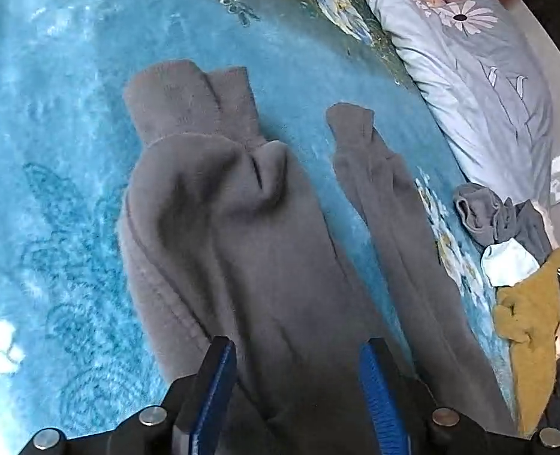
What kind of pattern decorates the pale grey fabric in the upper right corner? A flower design
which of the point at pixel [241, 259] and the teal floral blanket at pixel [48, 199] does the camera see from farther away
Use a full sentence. Of the point at pixel [241, 259] and the teal floral blanket at pixel [48, 199], the more distant from the viewpoint is the point at pixel [241, 259].
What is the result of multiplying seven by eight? Seven multiplied by eight equals fifty-six.
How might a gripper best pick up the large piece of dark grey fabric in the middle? Pinch a raised fold and lift
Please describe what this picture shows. Dark grey fabric lies on a blue patterned cloth, with pale floral, white and mustard-coloured fabrics to the right and dark gripper fingers at the lower edge.
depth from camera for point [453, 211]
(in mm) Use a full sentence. From the lens, point [453, 211] is about 543 millimetres away.
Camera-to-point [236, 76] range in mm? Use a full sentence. The camera is separated from point [236, 76] by 202 millimetres.
